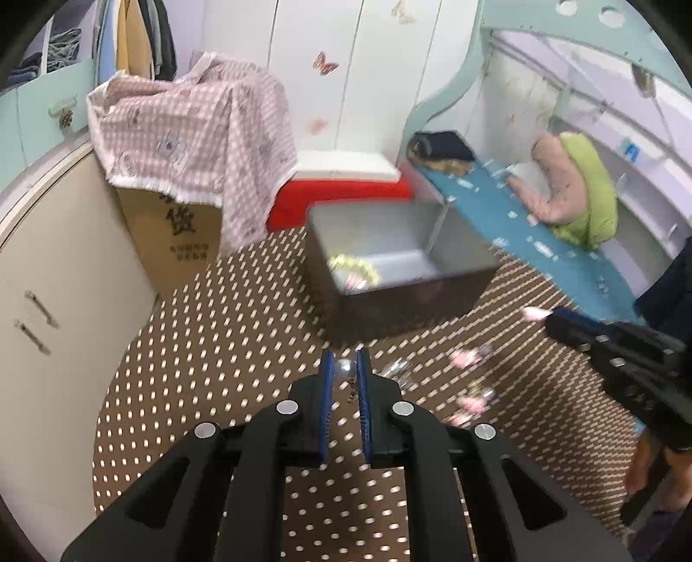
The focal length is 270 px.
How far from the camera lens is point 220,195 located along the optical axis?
1.951 feet

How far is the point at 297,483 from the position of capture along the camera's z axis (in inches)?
5.16

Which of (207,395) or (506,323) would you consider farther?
(506,323)

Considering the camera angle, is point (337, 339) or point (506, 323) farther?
point (506, 323)

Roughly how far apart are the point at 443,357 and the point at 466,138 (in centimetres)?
168.5

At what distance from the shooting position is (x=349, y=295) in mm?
154

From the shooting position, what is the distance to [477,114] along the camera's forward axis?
124.5 cm

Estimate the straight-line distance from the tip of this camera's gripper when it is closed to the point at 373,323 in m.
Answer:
0.061

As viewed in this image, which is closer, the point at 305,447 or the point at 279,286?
the point at 305,447

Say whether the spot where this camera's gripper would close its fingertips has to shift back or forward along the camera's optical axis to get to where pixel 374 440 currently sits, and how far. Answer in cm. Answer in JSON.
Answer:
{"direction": "back", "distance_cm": 6.1}

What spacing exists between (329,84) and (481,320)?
1.353 meters

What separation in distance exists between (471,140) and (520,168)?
0.386 meters

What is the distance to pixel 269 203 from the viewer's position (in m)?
0.898

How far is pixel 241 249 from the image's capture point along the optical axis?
0.259 m

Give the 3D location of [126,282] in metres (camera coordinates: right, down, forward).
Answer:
(-0.751, -0.028, 0.683)

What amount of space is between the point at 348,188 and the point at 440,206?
3.290 feet

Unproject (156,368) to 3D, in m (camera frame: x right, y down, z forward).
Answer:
(-0.147, 0.061, 0.161)

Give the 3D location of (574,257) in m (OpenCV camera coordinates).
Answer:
(1.123, -0.160, 0.963)

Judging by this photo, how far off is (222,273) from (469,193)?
3.969ft

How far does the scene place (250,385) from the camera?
17.1cm

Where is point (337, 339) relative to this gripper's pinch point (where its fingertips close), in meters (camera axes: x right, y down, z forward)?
(-0.007, 0.001, 0.060)

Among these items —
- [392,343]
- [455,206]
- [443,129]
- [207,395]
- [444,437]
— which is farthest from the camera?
[443,129]

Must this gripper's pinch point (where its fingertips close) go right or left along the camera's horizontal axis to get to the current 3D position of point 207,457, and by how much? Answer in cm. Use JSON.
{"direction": "left", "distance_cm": 3.7}

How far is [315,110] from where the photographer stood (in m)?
1.146

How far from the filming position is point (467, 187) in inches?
45.94

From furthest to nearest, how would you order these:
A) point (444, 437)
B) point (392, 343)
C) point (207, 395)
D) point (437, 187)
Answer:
point (437, 187), point (392, 343), point (207, 395), point (444, 437)

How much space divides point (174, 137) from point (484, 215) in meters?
1.143
